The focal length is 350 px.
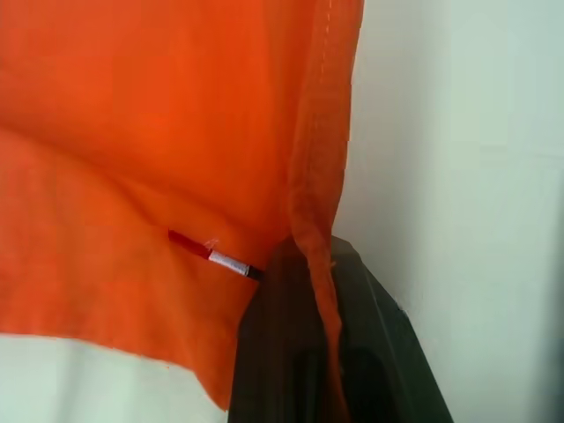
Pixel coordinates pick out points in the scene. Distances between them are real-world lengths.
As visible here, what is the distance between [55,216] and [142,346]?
5.0 centimetres

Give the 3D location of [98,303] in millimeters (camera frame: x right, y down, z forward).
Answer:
(-55, 27, 102)

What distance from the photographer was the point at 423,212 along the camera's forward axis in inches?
3.93

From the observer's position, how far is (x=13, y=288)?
10.5 cm

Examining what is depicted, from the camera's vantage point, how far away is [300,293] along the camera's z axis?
0.213ft

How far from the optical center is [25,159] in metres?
0.115

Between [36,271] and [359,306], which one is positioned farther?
[36,271]

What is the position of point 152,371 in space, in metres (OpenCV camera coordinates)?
(-0.037, 0.045, 0.097)

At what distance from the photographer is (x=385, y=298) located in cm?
6.6

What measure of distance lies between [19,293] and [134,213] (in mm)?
46

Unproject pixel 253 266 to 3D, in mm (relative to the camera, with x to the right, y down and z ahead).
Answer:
(-7, 14, 89)

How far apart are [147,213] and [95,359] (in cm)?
4.7

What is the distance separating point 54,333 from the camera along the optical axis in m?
0.104

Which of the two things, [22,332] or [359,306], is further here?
[22,332]

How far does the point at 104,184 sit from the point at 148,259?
0.029m

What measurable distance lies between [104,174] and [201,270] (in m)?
0.046

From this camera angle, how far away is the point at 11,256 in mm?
107

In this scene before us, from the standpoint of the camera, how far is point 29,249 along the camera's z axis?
0.107m

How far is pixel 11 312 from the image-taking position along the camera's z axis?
105 millimetres

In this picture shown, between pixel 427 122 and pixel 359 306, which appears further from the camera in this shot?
pixel 427 122
